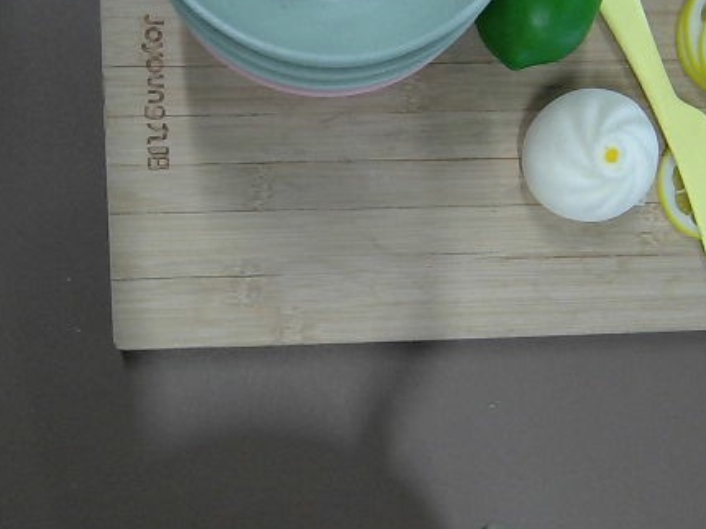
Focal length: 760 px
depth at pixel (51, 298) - 36 cm
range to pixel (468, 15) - 24 cm
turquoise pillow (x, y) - not in this picture
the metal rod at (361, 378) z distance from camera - not found
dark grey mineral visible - no
